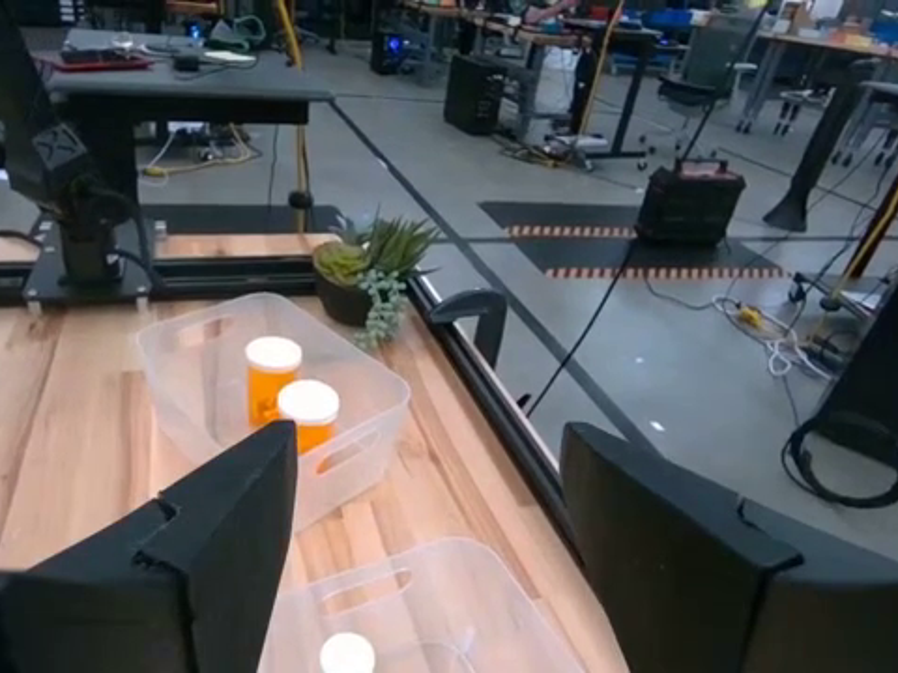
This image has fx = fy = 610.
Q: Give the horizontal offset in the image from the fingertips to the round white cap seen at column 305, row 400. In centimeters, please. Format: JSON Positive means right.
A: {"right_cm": -6.5}
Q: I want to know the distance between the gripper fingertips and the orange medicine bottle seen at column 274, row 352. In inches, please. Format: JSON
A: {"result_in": 15.8}
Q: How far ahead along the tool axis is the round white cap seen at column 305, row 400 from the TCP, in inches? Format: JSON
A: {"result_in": 12.0}
